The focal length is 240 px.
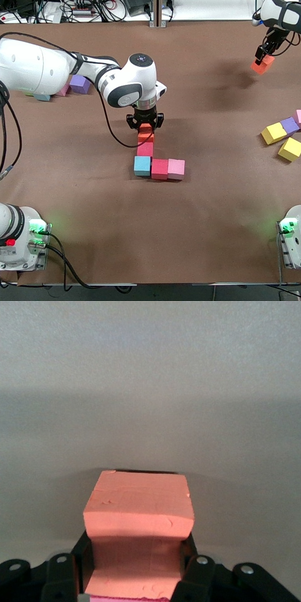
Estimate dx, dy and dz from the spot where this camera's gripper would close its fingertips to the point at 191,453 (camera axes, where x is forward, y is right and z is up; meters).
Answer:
(0.024, 0.039, 0.063)

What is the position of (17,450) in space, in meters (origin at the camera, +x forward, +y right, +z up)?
(0.191, -0.104, 0.001)

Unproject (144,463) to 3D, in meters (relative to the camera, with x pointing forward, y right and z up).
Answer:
(0.192, -0.005, -0.010)

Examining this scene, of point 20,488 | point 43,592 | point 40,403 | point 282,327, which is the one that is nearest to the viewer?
point 43,592

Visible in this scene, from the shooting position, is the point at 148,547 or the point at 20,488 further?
the point at 20,488

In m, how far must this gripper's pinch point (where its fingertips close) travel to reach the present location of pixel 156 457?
0.066

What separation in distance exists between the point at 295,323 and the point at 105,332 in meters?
0.124

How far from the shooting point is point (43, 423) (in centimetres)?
18.4

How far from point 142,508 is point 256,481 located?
0.358 feet

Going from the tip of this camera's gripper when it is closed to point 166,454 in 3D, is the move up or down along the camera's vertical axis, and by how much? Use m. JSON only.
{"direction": "up", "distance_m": 0.062}

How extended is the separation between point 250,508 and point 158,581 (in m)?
0.103

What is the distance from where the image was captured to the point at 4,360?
170 mm

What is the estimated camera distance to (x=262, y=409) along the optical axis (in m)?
0.175

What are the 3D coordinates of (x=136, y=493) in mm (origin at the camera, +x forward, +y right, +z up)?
(145, -8, -25)

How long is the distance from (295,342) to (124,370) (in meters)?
0.116

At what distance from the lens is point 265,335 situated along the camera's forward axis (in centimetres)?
15.9

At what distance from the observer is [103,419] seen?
18.1 centimetres

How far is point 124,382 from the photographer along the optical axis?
172 mm

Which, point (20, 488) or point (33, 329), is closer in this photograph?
point (33, 329)

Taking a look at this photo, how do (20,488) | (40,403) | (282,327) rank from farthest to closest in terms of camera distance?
(20,488)
(40,403)
(282,327)

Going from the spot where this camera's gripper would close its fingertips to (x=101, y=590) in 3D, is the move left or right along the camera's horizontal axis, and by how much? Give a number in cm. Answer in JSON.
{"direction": "left", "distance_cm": 2.1}

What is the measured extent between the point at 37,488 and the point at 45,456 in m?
0.030

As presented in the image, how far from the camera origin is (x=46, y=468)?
196mm

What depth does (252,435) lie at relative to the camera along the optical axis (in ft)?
0.595

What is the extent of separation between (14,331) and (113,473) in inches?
4.60

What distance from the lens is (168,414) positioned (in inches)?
7.03
